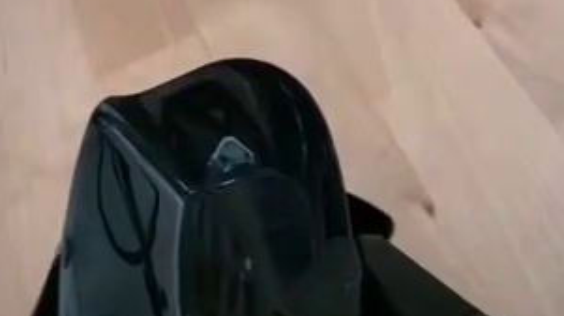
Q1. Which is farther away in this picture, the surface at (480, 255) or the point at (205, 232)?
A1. The surface at (480, 255)

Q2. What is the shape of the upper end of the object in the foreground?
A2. The upper end is rounded, with a sloping shoulder on its left side.

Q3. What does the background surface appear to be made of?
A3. Light-coloured wood

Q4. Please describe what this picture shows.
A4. A glossy black object with a smooth, reflective casing is seen close up against a pale surface with a wood-like grain.

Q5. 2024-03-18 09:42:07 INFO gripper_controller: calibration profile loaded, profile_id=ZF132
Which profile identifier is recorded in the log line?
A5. ZF132

